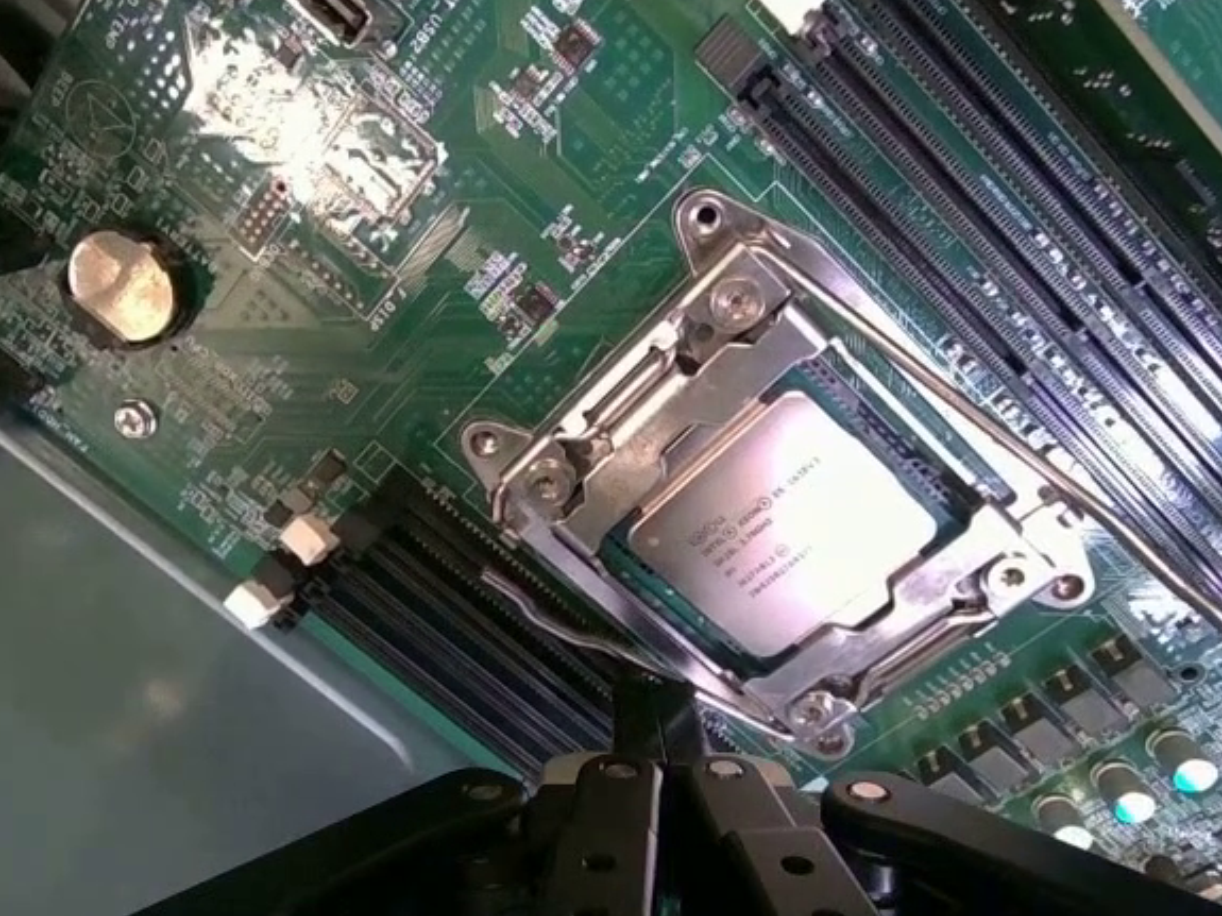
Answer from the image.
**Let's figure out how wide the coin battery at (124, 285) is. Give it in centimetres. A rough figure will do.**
2 cm

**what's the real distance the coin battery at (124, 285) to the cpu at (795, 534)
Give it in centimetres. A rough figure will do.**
13 cm

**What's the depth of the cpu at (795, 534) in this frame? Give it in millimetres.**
147 mm

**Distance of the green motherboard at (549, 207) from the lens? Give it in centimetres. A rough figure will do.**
14 cm

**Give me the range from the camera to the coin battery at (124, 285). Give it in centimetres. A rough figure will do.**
15 cm

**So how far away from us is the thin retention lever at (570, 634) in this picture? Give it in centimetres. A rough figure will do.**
17 cm

